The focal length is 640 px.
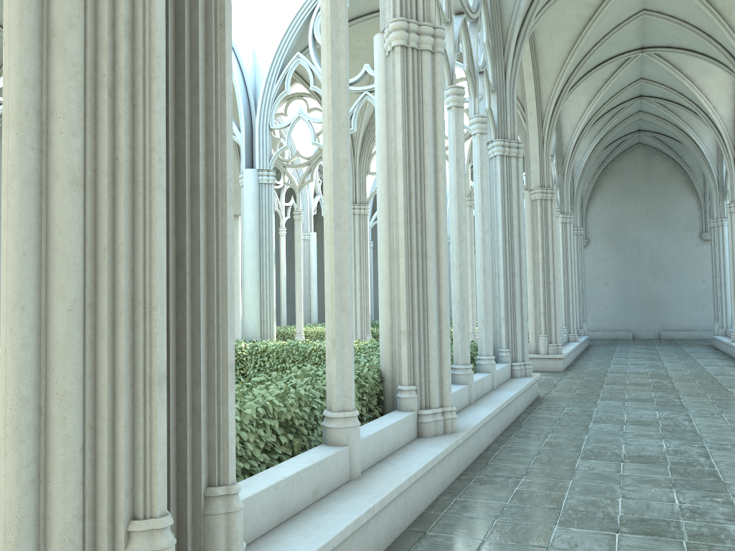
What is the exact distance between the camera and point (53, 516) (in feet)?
6.74

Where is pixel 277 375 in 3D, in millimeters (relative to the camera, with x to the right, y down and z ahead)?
(-818, 909, 5778)

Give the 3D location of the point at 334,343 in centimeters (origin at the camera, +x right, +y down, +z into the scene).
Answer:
(-22, 45, 425)

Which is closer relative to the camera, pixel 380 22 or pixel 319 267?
pixel 380 22

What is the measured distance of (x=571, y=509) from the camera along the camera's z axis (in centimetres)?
463

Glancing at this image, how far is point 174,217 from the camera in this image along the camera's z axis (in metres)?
2.55

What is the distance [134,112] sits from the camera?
7.26ft

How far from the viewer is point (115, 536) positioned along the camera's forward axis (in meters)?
2.12

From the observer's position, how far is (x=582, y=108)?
17729 millimetres

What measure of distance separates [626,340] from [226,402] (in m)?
24.4

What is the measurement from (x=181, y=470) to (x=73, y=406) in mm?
575

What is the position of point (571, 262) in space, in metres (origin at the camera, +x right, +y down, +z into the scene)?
(5.96, -0.37, 18.56)

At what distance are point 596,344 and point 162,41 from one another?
871 inches

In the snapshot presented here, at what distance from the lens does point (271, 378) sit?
562 cm

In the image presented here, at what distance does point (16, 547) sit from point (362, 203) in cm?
1441

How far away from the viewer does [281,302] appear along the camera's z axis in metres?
20.3

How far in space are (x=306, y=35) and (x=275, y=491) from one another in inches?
419

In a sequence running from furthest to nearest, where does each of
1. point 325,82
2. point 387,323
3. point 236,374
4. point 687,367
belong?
1. point 687,367
2. point 236,374
3. point 387,323
4. point 325,82

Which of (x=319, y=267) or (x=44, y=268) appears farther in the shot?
(x=319, y=267)

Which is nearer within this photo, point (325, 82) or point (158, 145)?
point (158, 145)

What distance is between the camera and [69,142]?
2.12m

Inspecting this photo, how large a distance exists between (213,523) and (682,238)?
84.6 ft

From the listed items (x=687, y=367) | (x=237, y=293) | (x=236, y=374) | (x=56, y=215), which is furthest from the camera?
(x=237, y=293)
